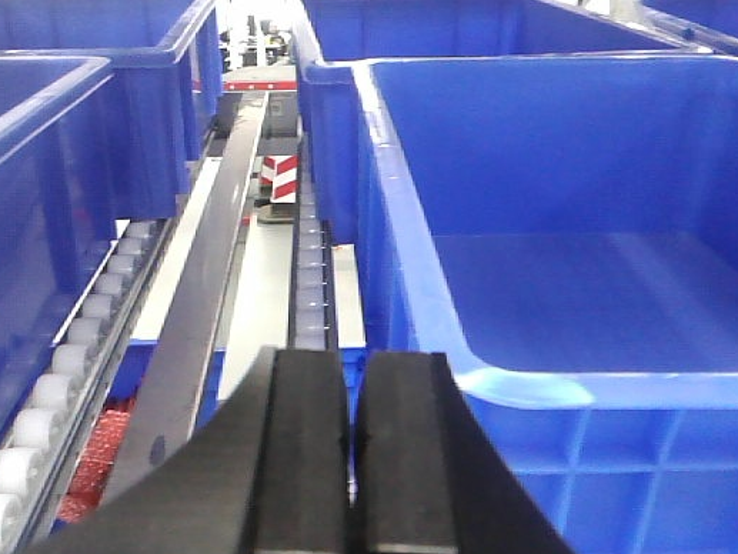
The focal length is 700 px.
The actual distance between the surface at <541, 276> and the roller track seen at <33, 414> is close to 15 inches.
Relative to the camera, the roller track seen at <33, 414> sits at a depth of 17 inches.
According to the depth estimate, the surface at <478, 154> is 24 inches from the camera.
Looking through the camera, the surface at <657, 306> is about 22 inches away.
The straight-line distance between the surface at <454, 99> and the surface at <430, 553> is 21 inches.
